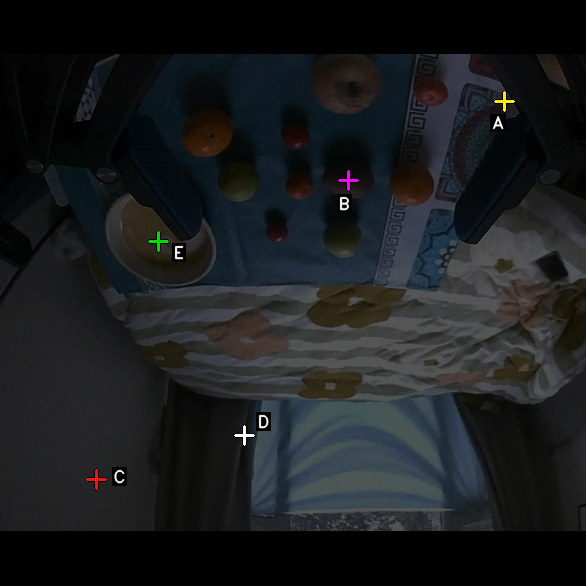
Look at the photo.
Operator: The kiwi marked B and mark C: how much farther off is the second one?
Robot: 492 mm
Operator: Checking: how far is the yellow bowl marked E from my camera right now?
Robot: 476 mm
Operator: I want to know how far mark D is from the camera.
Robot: 1473 mm
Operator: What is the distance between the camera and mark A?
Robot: 245 mm
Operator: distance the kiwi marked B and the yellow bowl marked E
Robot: 327 mm
